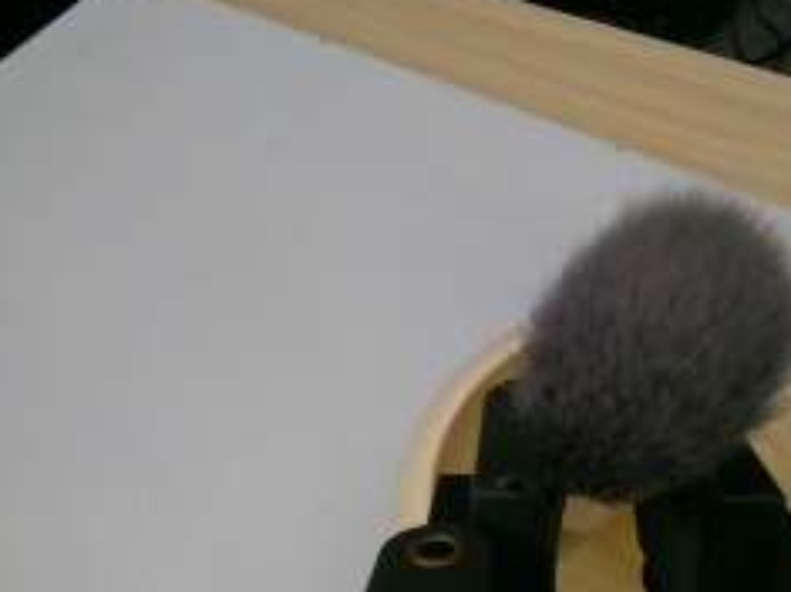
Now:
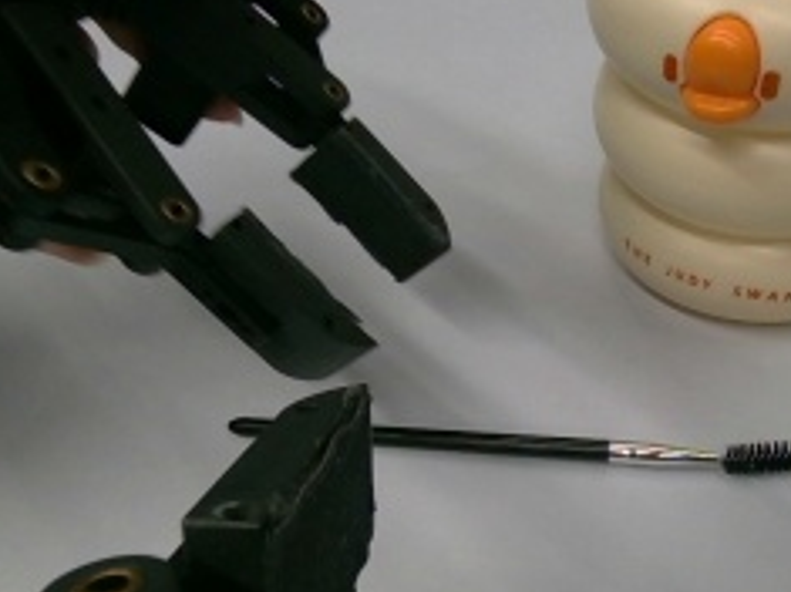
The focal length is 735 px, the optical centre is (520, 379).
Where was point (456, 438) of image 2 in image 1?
out of view
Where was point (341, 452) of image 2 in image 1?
on the gripper
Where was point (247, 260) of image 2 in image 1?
moved
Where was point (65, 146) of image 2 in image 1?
out of view
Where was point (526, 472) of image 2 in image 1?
out of view
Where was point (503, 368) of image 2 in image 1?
out of view
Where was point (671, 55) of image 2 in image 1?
out of view
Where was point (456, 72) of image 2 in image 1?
[317, 334]
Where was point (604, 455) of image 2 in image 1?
out of view
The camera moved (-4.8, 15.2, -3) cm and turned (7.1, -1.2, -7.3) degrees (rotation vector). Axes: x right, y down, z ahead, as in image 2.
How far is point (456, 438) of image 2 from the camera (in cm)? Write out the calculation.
Match in image 1: out of view, so can't triangulate
Depth ≈ 20.6 cm
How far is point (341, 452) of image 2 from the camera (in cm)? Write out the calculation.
Match in image 1: it moves with the camera, so can't triangulate
Depth ≈ 8.4 cm
